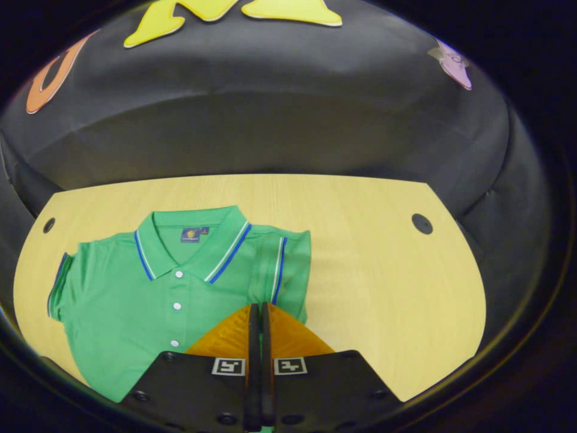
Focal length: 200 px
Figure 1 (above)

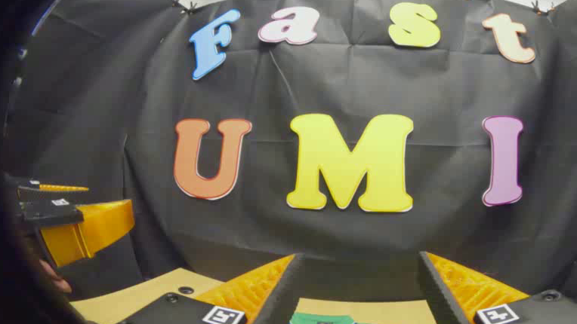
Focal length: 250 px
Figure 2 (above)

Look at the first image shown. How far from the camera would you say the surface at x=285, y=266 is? About 0.212 metres
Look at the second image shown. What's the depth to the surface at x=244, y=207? About 0.714 metres
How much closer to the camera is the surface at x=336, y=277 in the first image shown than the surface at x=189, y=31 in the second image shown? 0.601 metres
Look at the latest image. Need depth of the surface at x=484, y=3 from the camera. About 0.568 metres
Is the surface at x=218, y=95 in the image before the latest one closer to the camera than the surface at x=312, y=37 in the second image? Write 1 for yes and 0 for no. 1
